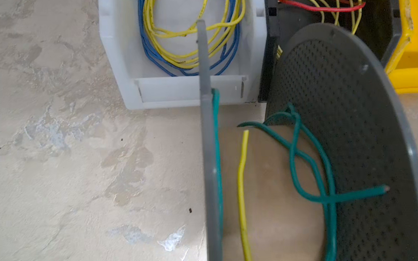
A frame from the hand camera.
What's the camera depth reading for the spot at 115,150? 26.2 cm
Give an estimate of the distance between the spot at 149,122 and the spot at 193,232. 11.4 cm
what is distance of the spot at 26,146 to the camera 26.2 cm
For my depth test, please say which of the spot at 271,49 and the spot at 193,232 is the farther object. the spot at 193,232
